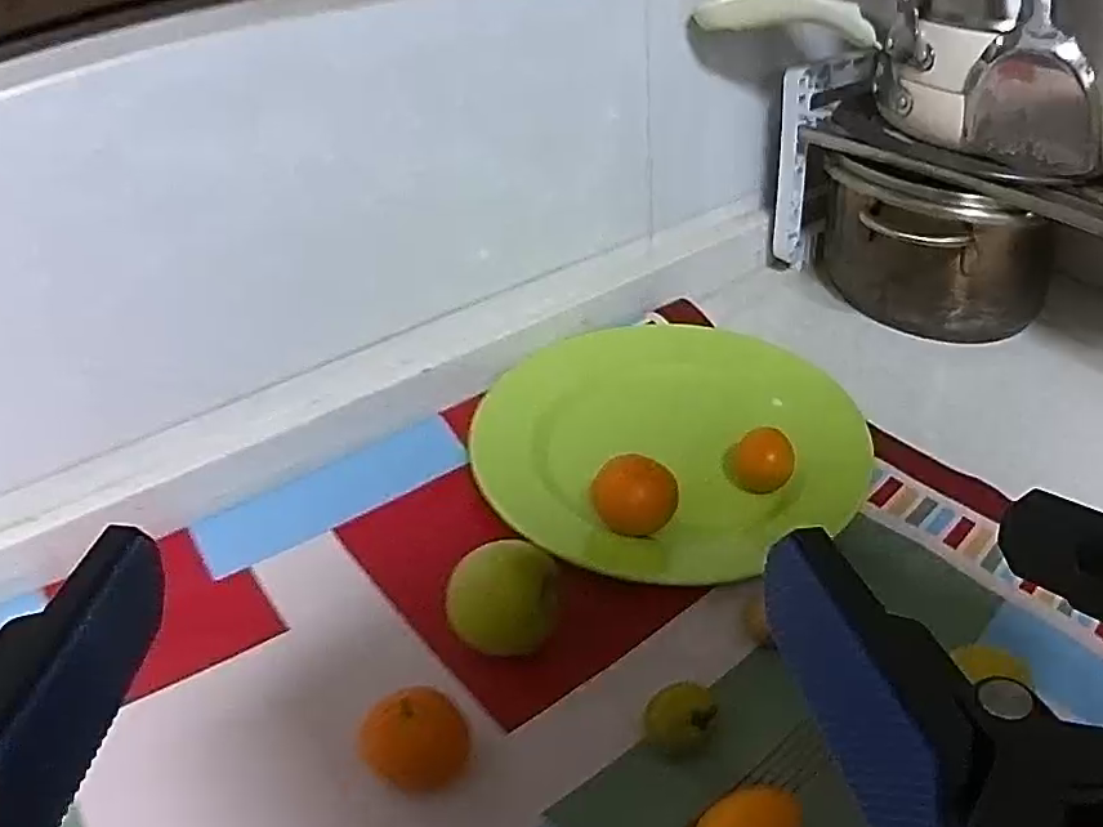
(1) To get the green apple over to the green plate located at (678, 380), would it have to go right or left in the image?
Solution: right
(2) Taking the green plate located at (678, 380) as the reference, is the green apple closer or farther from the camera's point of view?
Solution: closer
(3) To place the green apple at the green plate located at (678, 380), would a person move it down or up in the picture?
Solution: up
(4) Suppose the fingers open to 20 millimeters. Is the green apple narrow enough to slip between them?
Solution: no
